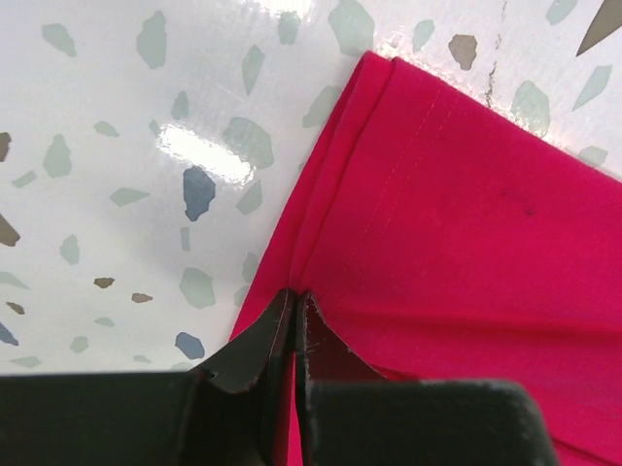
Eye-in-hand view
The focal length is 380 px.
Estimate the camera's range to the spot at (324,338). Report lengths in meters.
0.095 meters
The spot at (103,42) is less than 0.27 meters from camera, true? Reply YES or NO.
YES
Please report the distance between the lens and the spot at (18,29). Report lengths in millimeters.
122 millimeters
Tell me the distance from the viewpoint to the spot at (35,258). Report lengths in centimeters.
15.5 centimeters
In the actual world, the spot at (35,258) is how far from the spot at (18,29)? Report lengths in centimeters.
8.6 centimeters
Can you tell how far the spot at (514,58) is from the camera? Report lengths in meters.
0.121 meters
